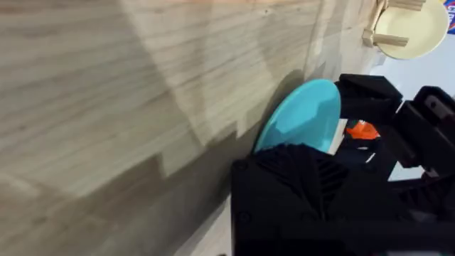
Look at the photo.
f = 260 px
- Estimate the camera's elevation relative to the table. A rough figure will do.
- 64mm
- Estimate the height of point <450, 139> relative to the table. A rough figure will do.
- 128mm
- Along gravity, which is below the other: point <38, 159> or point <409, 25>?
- point <38, 159>
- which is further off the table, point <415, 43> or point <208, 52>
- point <415, 43>
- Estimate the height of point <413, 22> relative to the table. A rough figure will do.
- 67mm
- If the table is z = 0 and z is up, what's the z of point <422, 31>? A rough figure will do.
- 87mm
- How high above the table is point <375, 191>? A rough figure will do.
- 76mm
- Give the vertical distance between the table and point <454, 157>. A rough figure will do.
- 134mm
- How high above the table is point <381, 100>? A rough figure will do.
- 65mm
